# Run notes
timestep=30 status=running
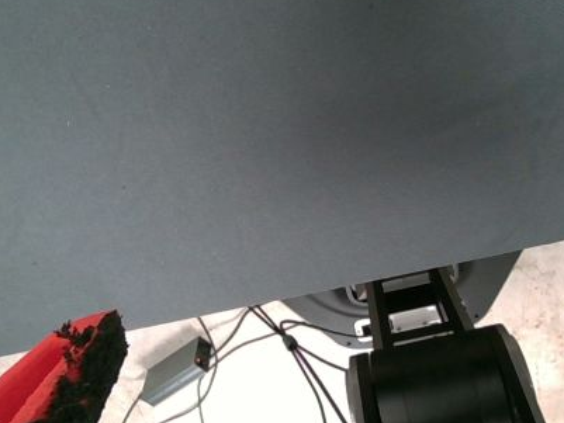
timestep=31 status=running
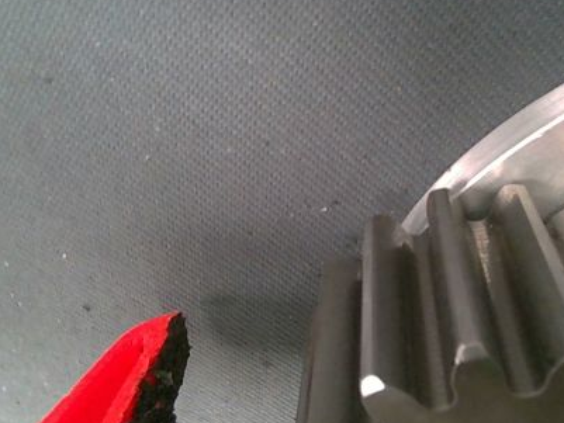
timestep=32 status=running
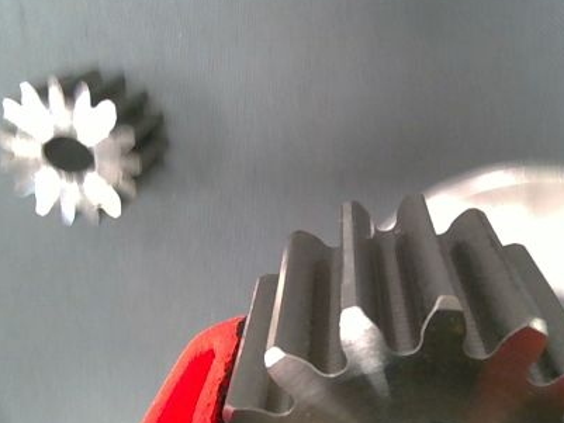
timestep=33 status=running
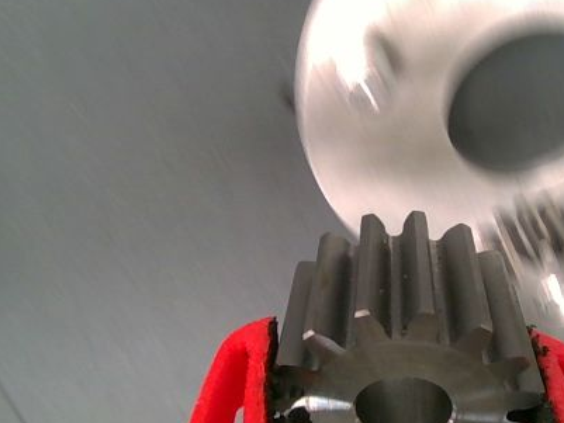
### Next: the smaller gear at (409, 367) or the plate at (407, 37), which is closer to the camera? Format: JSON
{"answer": "smaller gear"}

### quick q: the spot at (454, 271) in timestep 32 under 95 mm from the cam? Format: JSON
{"answer": true}

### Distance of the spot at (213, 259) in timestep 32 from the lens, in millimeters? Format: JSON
{"answer_mm": 207}

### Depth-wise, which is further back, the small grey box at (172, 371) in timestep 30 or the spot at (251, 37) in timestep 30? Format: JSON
{"answer": "small grey box at (172, 371) in timestep 30"}

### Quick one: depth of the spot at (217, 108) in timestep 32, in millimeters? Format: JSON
{"answer_mm": 183}

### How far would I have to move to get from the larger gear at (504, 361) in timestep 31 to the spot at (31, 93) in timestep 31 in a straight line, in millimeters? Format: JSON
{"answer_mm": 75}

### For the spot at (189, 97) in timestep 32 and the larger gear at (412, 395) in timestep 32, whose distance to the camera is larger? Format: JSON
{"answer": "spot at (189, 97) in timestep 32"}

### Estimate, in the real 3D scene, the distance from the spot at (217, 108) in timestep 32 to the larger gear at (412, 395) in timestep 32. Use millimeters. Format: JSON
{"answer_mm": 137}

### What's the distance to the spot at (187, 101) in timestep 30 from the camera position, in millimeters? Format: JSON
{"answer_mm": 220}

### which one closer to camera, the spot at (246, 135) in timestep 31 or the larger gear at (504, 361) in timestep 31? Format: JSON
{"answer": "larger gear at (504, 361) in timestep 31"}

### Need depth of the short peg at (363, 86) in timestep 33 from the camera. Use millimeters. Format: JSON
{"answer_mm": 161}

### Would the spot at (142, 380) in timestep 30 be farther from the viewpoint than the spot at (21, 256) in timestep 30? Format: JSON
{"answer": true}

